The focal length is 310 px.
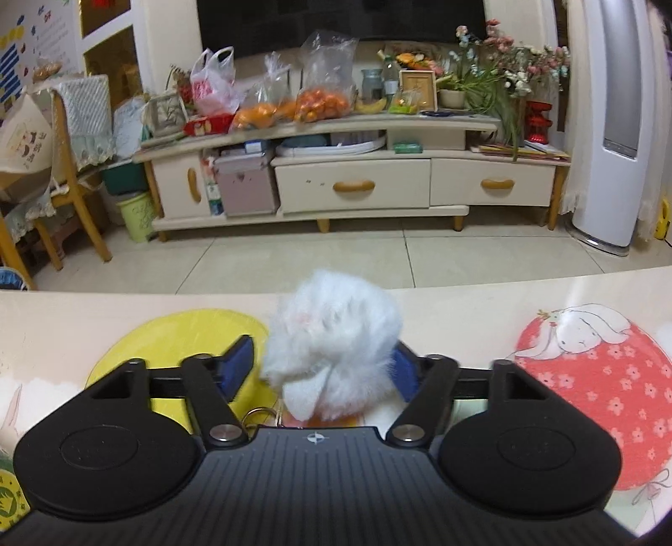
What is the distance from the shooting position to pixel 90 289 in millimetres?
986

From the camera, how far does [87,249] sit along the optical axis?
4.187 ft

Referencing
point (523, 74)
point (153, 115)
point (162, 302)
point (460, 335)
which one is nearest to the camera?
point (460, 335)

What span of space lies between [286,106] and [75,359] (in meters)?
0.95

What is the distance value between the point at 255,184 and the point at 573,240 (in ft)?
3.98

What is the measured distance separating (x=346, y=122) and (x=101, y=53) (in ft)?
4.00

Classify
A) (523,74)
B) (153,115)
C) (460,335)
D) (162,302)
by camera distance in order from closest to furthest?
1. (460,335)
2. (162,302)
3. (523,74)
4. (153,115)

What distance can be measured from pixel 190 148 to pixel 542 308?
109.5 centimetres

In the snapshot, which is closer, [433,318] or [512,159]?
[433,318]

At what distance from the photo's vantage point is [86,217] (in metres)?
1.00

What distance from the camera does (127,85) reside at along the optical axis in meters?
1.05

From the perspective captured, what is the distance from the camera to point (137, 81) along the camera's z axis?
3.422 ft

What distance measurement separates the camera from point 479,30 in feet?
2.81

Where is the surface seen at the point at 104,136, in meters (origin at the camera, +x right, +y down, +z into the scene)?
(-0.901, -0.578, 1.001)

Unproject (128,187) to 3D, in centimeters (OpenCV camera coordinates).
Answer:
(-79.5, -36.6, 110.2)

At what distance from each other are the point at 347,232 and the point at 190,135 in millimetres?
675

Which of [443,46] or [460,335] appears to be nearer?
[460,335]

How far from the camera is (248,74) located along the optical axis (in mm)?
1026

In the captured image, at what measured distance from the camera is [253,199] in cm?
106.6

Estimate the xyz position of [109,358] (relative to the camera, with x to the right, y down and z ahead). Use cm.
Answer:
(-15.0, 5.7, 18.5)

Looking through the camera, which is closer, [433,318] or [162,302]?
[433,318]

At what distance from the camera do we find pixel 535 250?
93.9cm

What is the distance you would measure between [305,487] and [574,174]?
53.06 inches
